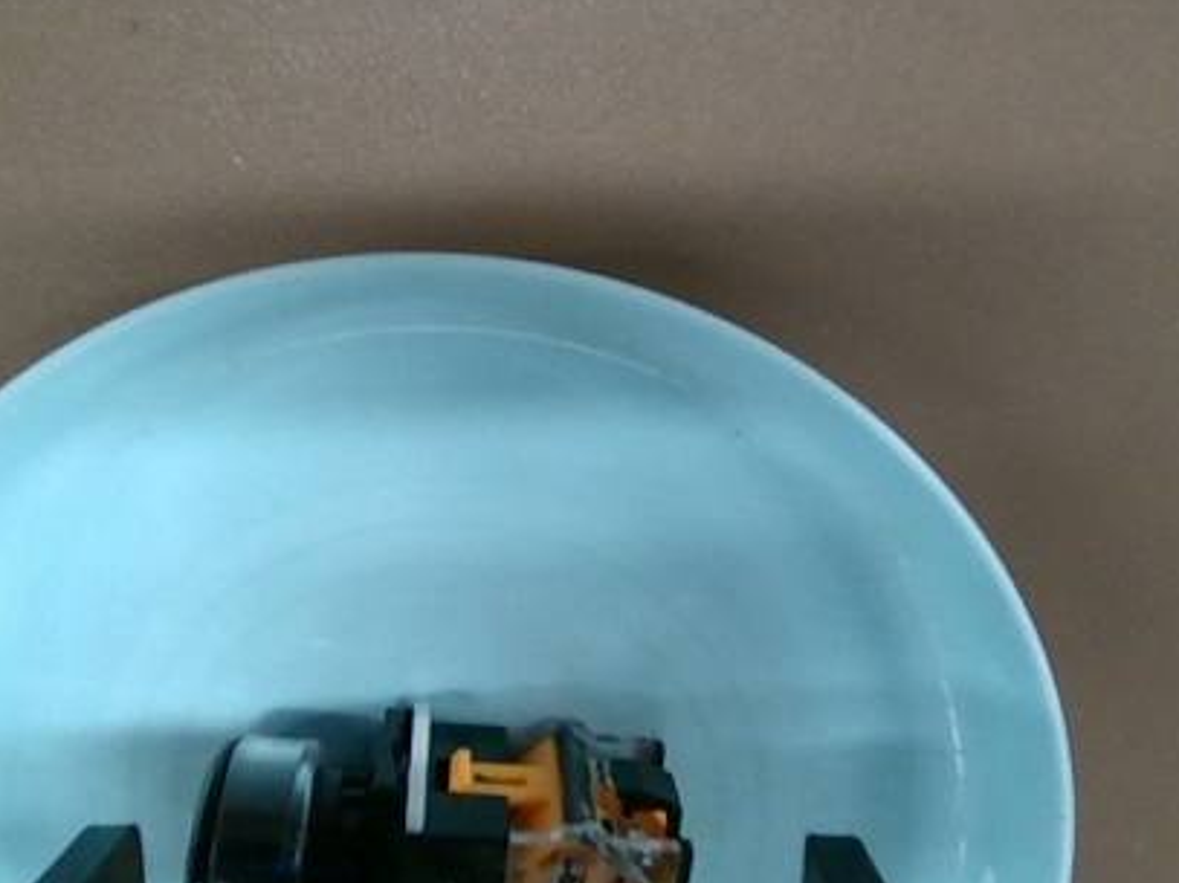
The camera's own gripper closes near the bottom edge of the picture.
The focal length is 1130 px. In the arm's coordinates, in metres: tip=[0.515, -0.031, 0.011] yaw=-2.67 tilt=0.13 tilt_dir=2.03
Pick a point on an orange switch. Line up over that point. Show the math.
Orange switch: pixel (450, 867)
Where the gripper would land: (483, 861)
Gap right in the image ≈ -0.004 m
Gap up in the image ≈ 0.006 m
Image right, in the arm's axes = (cos(yaw), sin(yaw)) = (cos(-2.67), sin(-2.67)) = (-0.891, -0.454)
Image up, in the arm's axes = (-sin(yaw), cos(yaw)) = (0.454, -0.891)
Move = gap right × image right + gap up × image up = -0.004 × (-0.891, -0.454) + 0.006 × (0.454, -0.891) = (0.006, -0.004) m
New position = tip + move = (0.515, -0.031) + (0.006, -0.004) = (0.521, -0.035) m
Length of the move = √(0.006² + (-0.004)²) = 0.007 m
Lined up already (within 0.02 m)? 0.007 < 0.02, so yes
